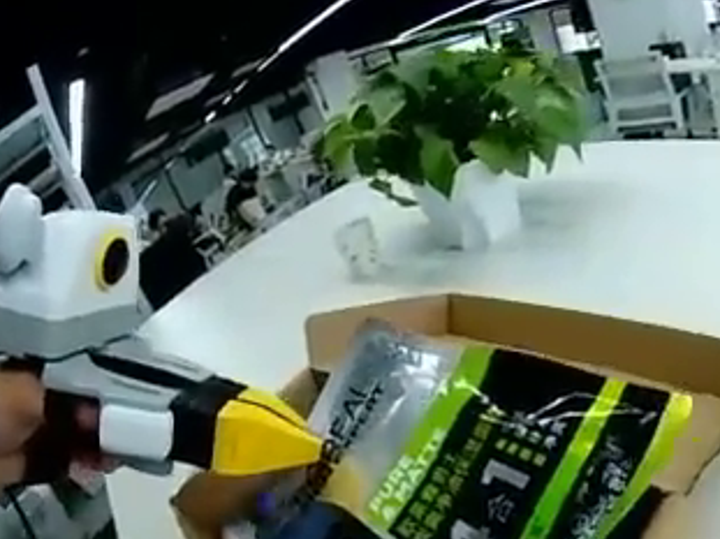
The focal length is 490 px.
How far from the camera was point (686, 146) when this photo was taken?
2.718 ft

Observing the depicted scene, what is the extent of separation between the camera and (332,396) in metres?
0.215

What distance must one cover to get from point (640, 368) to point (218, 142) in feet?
22.889

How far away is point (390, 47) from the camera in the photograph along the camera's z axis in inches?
263.27

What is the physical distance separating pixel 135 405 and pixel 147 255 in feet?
8.684

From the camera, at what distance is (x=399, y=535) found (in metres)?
0.138

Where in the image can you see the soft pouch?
(475, 493)

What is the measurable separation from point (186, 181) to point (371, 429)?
6947mm

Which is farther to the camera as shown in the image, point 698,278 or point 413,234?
point 413,234

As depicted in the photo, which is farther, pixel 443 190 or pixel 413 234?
pixel 413 234

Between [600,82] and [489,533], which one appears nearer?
[489,533]

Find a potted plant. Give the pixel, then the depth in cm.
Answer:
(452, 119), 60.9 cm

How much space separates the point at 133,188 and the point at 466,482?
7.087m

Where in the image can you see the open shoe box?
(702,417)

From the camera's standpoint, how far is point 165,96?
222.56 inches

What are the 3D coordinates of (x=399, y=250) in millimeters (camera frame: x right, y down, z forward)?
(67, -32, 852)

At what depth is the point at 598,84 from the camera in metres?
2.871

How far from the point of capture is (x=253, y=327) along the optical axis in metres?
0.863

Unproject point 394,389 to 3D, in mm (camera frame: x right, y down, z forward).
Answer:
(13, 46, 184)

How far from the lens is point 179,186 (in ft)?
21.376
